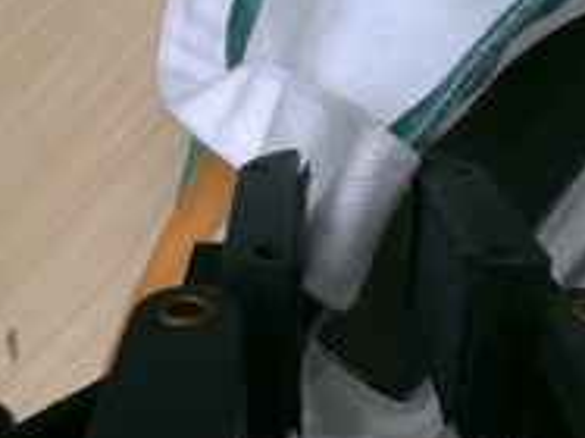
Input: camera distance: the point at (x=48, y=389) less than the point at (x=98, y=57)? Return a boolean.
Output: True
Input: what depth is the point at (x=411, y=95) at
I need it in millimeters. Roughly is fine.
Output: 121 mm
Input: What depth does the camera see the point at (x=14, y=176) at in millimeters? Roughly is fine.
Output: 327 mm
